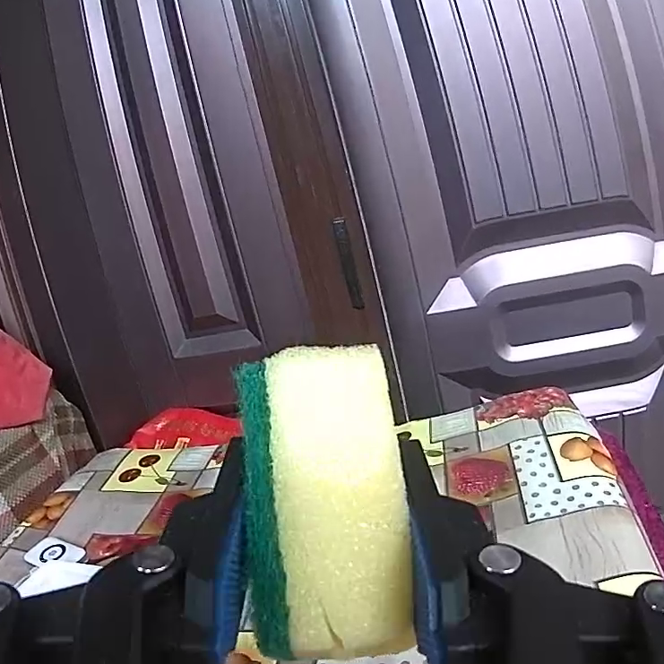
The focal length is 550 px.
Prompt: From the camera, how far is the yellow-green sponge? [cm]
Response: around 8.2 cm

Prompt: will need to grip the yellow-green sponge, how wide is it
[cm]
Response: around 2.1 cm

